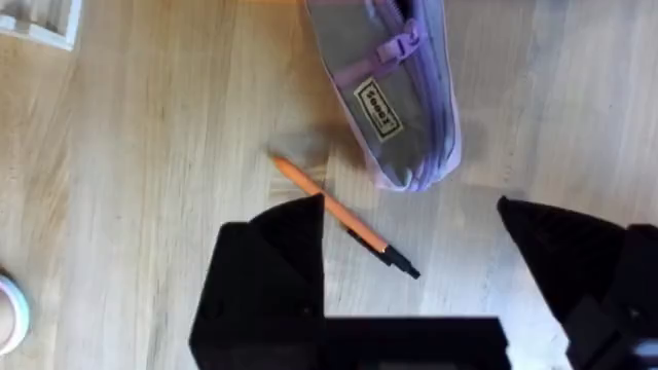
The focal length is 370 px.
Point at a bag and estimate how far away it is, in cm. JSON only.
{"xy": [380, 36], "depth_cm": 22.5}
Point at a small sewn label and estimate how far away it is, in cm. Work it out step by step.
Pixel: (377, 109)
Edge pixels: (362, 83), (393, 136)
Span in the image = sqrt((393 - 362)**2 + (136 - 83)**2) = 61 px
Physical span ~ 4.0 cm
Distance = focal length * physical span / span in the image = 370 * 4.0 / 61 = 24.3 cm
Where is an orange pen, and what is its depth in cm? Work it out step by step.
Pixel: (371, 241)
Edge pixels: (272, 158), (416, 278)
Span in the image = sqrt((416 - 272)**2 + (278 - 158)**2) = 187 px
Physical span ~ 15.2 cm
Distance = focal length * physical span / span in the image = 370 * 15.2 / 187 = 30.1 cm
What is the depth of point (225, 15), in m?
0.31
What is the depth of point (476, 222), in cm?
29.5
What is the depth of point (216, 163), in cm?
31.8
